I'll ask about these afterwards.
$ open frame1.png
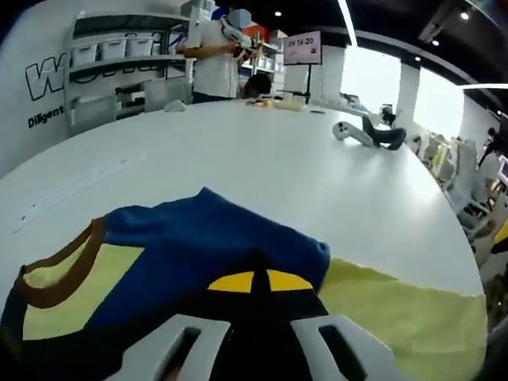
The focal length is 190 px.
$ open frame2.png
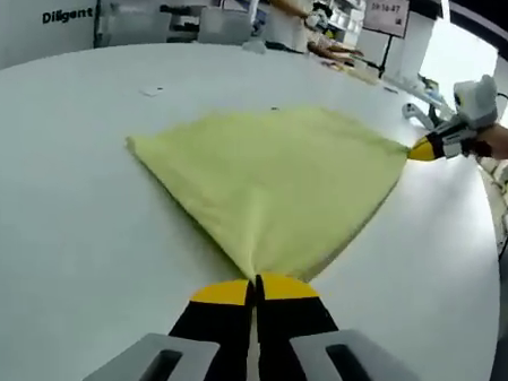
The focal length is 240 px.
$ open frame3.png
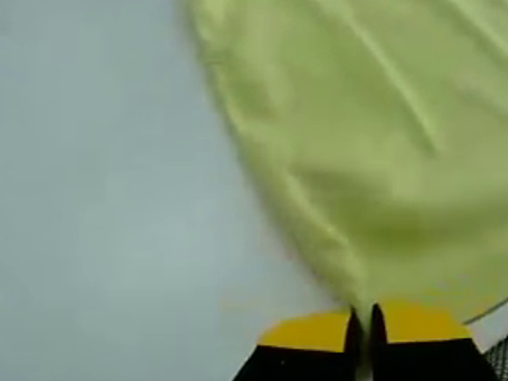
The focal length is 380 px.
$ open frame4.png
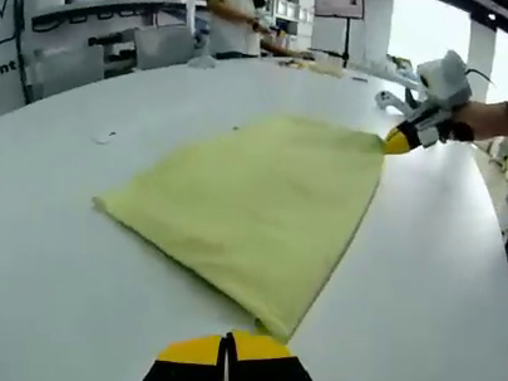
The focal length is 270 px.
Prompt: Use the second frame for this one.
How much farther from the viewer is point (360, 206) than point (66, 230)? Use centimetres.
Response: 9.0 cm

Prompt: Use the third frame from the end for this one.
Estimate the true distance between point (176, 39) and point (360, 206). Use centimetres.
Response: 214.7 cm

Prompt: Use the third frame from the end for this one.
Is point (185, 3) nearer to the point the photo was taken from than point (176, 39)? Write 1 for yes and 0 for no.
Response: 0

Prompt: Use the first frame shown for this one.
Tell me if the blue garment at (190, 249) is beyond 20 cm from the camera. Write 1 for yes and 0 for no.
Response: 0

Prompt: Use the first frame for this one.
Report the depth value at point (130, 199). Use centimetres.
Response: 18.7 cm

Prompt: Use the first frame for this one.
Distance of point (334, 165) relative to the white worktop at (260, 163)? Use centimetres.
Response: 13.4 cm

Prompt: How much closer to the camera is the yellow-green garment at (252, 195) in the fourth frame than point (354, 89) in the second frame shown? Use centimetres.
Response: 50.6 cm

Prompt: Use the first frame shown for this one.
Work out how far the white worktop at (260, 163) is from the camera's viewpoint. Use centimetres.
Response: 29.2 cm

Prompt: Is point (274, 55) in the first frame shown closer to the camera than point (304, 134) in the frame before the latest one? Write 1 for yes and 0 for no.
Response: 0

